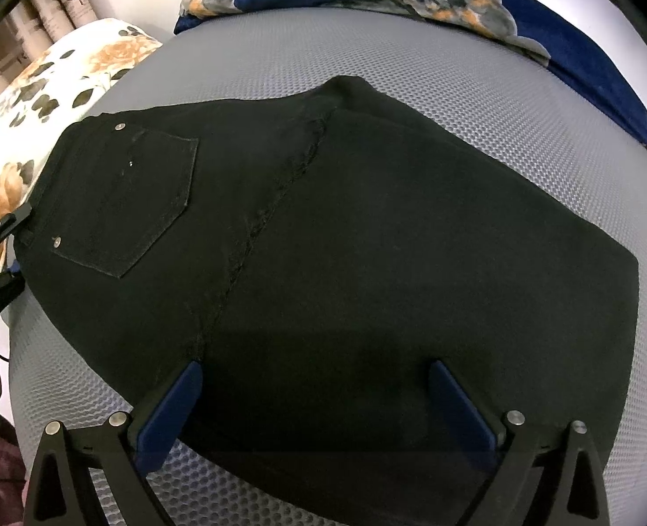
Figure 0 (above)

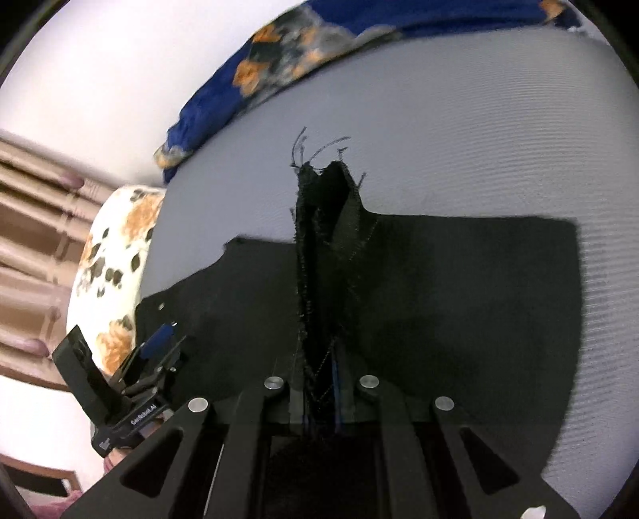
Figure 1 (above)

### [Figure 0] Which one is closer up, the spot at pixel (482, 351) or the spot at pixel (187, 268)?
the spot at pixel (482, 351)

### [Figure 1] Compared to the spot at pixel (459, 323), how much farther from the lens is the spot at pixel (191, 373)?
5.2 inches

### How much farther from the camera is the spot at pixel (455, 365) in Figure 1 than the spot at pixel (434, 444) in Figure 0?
1.4 inches

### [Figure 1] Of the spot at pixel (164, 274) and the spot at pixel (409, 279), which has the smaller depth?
the spot at pixel (409, 279)

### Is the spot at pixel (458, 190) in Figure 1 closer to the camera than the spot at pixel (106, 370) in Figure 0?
no

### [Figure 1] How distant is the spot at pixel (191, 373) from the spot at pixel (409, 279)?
11.0 inches

